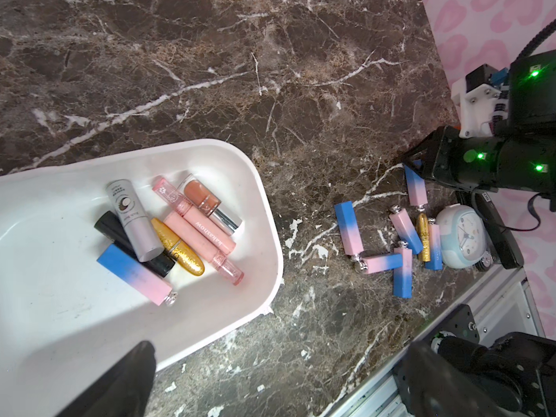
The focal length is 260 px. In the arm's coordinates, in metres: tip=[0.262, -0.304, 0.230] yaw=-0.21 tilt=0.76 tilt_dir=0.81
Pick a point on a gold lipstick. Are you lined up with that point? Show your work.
Gold lipstick: at (177, 249)
Going straight down, the gripper lands at: (192, 284)
Offset right in the image ≈ -0.019 m
Offset up in the image ≈ 0.036 m
Image right, in the arm's axes = (cos(yaw), sin(yaw)) = (cos(-0.21), sin(-0.21)) = (0.978, -0.208)
Image up, in the arm's axes = (-sin(yaw), cos(yaw)) = (0.208, 0.978)
Move = offset right × image right + offset up × image up = -0.019 × (0.978, -0.208) + 0.036 × (0.208, 0.978) = (-0.011, 0.039) m
Target = tip + move = (0.262, -0.304) + (-0.011, 0.039) = (0.251, -0.265) m
Distance to move = √((-0.011)² + 0.039²) = 0.041 m
Lined up (within 0.02 m)? 0.041 ≥ 0.02, so no
